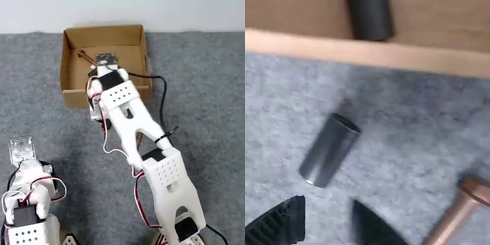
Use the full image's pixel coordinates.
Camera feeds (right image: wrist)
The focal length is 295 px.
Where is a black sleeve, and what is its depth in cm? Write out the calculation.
Location: (328, 151)
Edges: (310, 183), (348, 118)
Size in pixels = sqrt((348 - 310)^2 + (183 - 118)^2) = 75 px
Physical size ≈ 3.7 cm
Depth = focal length * physical size / size in pixels = 295 * 3.7 / 75 = 14.6 cm
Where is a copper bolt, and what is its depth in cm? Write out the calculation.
Location: (453, 219)
Edges: (420, 244), (488, 183)
Size in pixels = sqrt((488 - 420)^2 + (244 - 183)^2) = 91 px
Physical size ≈ 5.1 cm
Depth = focal length * physical size / size in pixels = 295 * 5.1 / 91 = 16.5 cm
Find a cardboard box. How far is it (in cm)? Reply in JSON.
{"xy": [309, 50], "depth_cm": 7.6}
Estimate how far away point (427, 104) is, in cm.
14.6
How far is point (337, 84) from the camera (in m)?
0.145
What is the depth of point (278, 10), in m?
0.135
